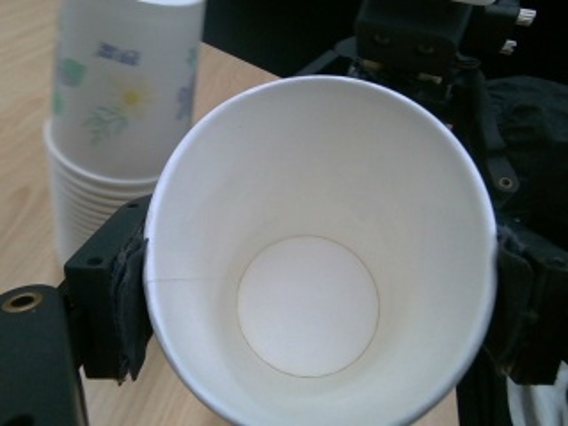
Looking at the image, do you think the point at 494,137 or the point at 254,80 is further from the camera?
the point at 254,80

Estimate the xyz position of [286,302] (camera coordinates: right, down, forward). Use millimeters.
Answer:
(1, 27, 114)

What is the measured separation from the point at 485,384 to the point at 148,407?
25.8cm

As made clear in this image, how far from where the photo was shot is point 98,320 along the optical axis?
0.066 m

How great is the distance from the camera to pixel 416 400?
0.069m

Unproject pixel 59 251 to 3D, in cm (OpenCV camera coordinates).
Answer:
(-14.2, 2.4, 23.6)

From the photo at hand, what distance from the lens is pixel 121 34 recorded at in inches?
5.44

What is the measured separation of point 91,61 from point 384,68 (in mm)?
134

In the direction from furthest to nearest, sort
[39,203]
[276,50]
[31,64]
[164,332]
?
1. [276,50]
2. [31,64]
3. [39,203]
4. [164,332]

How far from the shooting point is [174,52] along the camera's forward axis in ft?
0.498

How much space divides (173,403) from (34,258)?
0.425 feet

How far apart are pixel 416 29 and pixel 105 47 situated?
0.413 feet

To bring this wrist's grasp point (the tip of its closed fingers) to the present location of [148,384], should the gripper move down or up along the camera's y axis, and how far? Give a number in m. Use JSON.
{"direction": "down", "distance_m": 0.097}

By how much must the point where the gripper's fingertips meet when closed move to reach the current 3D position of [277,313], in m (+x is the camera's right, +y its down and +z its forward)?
(-0.006, 0.028, 0.002)

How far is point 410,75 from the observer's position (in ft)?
0.626

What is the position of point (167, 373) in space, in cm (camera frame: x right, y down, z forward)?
(-6.9, 9.6, 22.5)

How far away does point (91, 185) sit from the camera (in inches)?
7.00

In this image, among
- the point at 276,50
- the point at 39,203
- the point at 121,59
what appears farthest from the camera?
the point at 276,50

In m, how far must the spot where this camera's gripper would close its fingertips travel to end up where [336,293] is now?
0.025

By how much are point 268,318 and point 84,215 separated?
0.130 meters

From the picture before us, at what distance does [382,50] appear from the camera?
0.602ft

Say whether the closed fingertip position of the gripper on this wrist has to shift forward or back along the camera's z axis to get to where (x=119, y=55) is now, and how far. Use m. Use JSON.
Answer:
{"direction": "forward", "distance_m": 0.030}

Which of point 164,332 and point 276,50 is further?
point 276,50

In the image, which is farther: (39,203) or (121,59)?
(39,203)

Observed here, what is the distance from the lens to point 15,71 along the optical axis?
0.350m

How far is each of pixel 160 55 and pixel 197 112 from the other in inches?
10.45

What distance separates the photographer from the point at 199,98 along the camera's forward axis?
42.5cm
